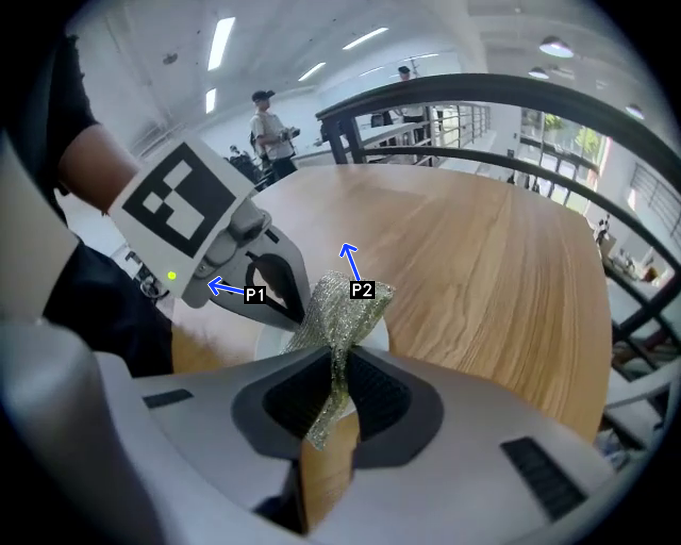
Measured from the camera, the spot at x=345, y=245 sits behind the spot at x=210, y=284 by 16.9 centimetres.
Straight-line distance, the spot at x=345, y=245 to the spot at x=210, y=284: 20.9 centimetres.
